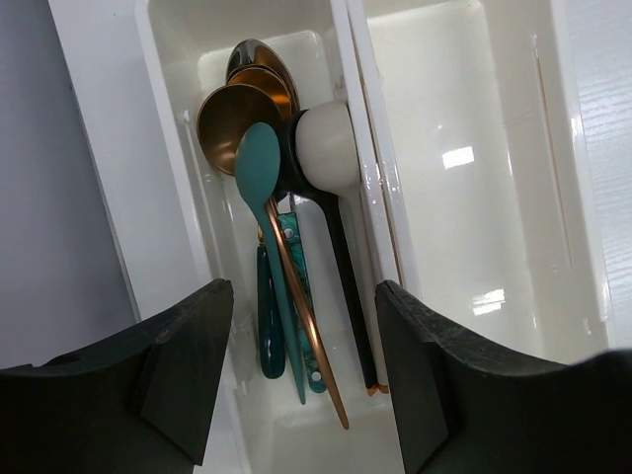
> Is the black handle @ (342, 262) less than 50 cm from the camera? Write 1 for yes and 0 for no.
1
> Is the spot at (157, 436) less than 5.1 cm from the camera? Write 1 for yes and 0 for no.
0
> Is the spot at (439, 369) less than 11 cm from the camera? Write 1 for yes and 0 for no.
1
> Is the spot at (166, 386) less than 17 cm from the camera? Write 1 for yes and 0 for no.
1
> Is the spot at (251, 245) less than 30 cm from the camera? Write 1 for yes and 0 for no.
1
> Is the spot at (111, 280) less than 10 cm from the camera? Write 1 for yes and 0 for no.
0
